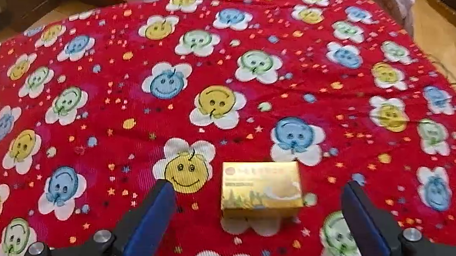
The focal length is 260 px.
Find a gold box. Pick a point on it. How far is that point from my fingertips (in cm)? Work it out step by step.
Where the fingertips would meet: pixel (259, 181), depth ≈ 13.1 cm
Gold box: pixel (261, 189), depth ≈ 12.6 cm
Forward = object depth - fingertip depth = 12.6 - 13.1 = -0.5 cm
Right of the fingertips ≈ 0.1 cm
Down from the fingertips ≈ 0.3 cm
Straight-line distance = √(forward² + right² + down²) = √((-0.5)² + 0.1² + 0.3²) = 0.6 cm
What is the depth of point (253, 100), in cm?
18.5
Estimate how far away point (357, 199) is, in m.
0.098
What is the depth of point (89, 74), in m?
0.182
